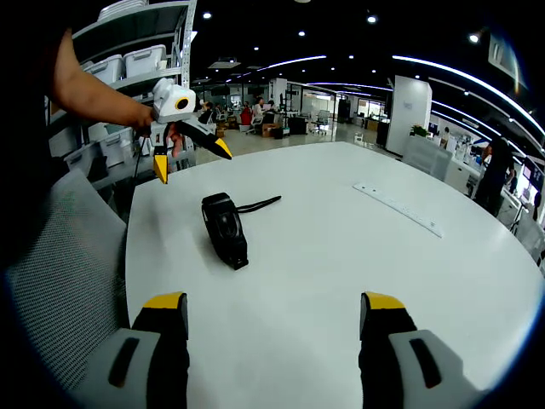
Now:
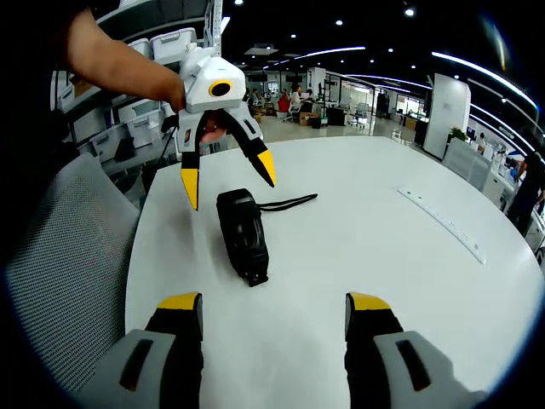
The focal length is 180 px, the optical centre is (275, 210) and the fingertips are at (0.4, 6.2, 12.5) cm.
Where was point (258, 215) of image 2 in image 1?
[236, 211]
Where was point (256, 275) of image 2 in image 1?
[238, 259]
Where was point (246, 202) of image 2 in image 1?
[225, 201]
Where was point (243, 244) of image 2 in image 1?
[226, 234]
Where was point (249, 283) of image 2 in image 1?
[234, 266]
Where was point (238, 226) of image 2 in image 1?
[223, 217]
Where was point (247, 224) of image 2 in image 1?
[229, 217]
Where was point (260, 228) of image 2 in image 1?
[238, 221]
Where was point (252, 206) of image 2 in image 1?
[230, 204]
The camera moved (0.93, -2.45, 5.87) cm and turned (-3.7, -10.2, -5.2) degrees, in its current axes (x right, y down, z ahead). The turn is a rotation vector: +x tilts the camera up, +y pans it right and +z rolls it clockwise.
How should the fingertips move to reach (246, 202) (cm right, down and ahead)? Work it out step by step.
Same point in image 1: (225, 201)
Lens distortion: too large to triangulate
Depth ≈ 18.8 cm
Right of the camera = (x - centre x) × depth / focal length = (246 - 275) × 18.8 / 180 = -3.0 cm
Down from the camera = (y - centre y) × depth / focal length = (202 - 210) × 18.8 / 180 = -0.8 cm
From the fingertips = (right, down, depth) - fingertips = (-3.0, -0.8, 18.8) - (0.4, 6.2, 12.5) = (-3.4, -7.0, 6.3) cm
Between the fingers? no
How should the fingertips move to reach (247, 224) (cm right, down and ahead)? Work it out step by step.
Same point in image 1: (229, 217)
Lens distortion: small
Corrected for the turn = (229, 217) rotated by (3.7, 10.2, 5.2) degrees = (262, 203)
Shift in y = 203 - 224 = -21 px
Pixels from centre = 203 - 210 = -7 px
Depth = (focal length × move down - pixels from centre × move ahead) / shift = (180 × (-2.45) - (-7) × 5.87) / (-21) = (-441 - (-41.09)) / (-21) = -399.91 / (-21) = 19.0 cm
Right of the camera = (x - centre x) × depth / focal length = (247 - 275) × 19.0 / 180 = -3.0 cm
Down from the camera = (y - centre y) × depth / focal length = (224 - 210) × 19.0 / 180 = 1.5 cm
From the fingertips = (right, down, depth) - fingertips = (-3.0, 1.5, 19.0) - (0.4, 6.2, 12.5) = (-3.4, -4.7, 6.5) cm
Between the fingers? no
